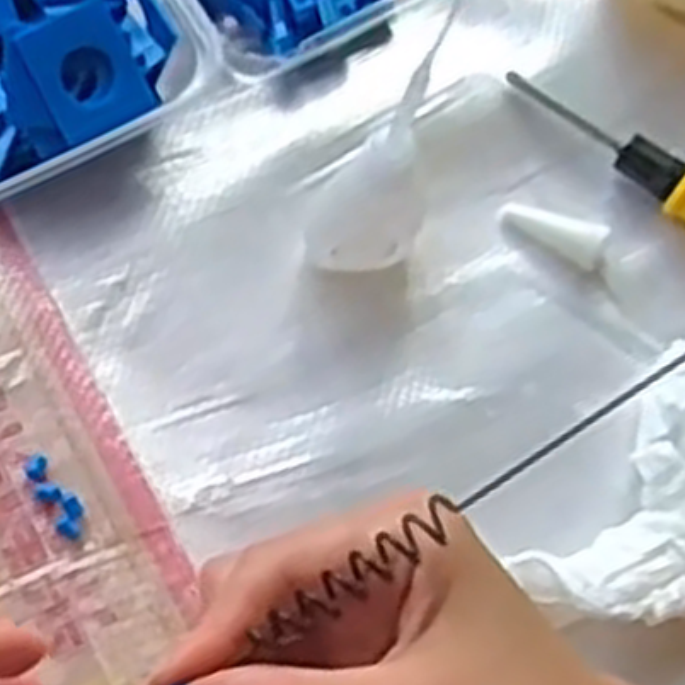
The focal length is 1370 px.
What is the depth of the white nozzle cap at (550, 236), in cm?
44.1
